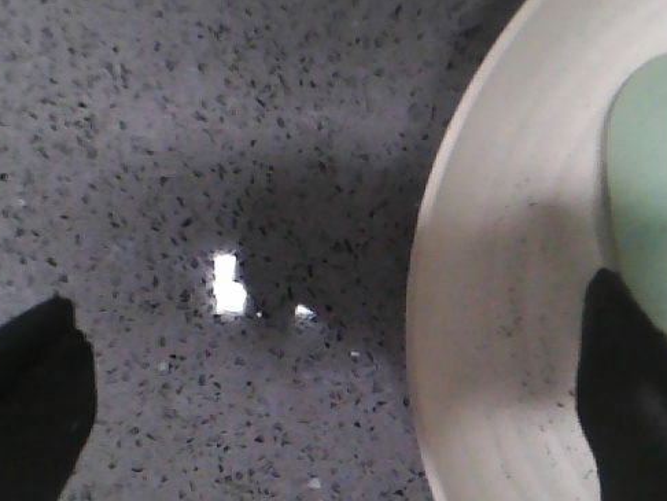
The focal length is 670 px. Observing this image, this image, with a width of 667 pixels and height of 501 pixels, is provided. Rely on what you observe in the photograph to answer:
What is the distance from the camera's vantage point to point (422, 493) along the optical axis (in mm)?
184

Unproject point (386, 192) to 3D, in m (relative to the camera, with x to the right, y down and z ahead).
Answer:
(0.014, -0.015, 0.175)

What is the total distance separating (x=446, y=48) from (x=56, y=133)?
0.349ft

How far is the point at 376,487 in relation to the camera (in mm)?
185

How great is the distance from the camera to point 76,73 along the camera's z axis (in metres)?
0.181

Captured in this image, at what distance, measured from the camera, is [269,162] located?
0.177 metres

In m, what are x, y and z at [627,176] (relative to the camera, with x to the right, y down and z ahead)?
(0.072, -0.018, 0.162)

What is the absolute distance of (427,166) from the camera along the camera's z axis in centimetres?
17.3

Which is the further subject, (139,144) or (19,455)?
(139,144)

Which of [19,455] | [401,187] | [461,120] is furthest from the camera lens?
[401,187]

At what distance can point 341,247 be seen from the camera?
7.00 inches

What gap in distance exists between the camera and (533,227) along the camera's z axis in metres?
0.170

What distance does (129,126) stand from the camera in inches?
7.12

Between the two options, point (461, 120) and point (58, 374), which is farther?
point (461, 120)

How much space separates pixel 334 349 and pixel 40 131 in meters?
0.099

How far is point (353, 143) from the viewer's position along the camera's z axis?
0.174 m

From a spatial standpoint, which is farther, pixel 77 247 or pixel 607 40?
pixel 77 247

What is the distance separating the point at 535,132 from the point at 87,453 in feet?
0.486

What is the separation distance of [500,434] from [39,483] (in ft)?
0.360

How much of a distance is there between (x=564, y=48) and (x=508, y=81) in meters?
0.019

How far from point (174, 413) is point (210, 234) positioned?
0.050m

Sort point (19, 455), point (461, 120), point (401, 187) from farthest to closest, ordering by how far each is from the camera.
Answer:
point (401, 187) > point (461, 120) > point (19, 455)

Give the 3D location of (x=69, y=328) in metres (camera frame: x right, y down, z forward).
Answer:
(-0.037, 0.011, 0.096)
